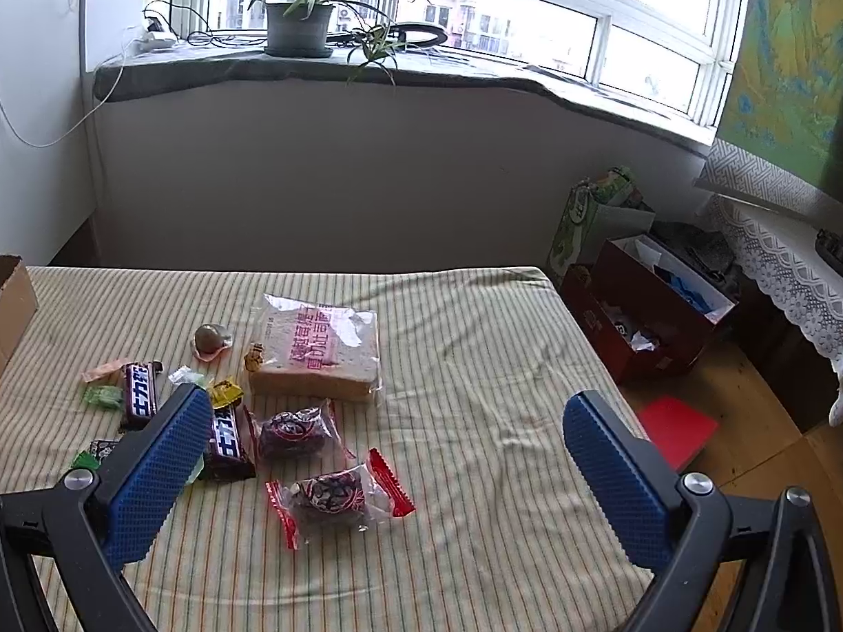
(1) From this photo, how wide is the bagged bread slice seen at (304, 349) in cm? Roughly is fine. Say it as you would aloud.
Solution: eleven centimetres
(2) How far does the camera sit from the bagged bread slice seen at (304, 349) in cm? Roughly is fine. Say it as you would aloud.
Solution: thirty-three centimetres
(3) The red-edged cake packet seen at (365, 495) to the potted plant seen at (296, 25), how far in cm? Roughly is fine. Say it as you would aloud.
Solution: eighty centimetres
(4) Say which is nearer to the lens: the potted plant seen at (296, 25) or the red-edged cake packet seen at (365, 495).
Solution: the red-edged cake packet
